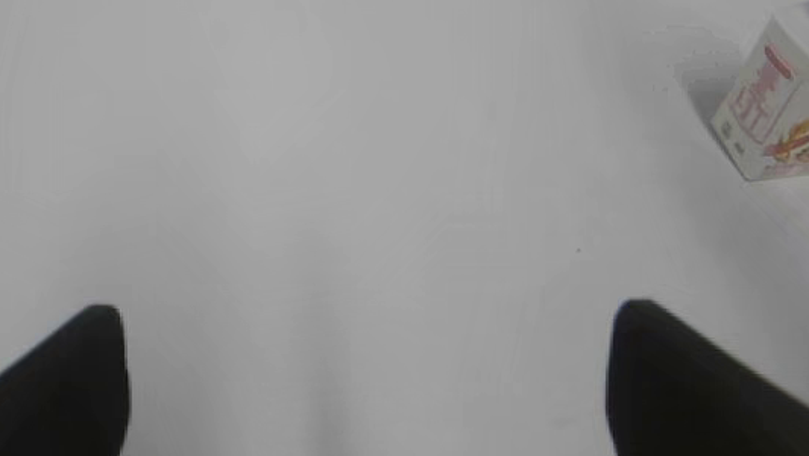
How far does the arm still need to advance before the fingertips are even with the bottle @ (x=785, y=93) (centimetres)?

Close to 30 cm.

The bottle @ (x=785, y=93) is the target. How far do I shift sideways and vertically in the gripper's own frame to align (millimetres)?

Shift 237 mm to the right and 51 mm down.

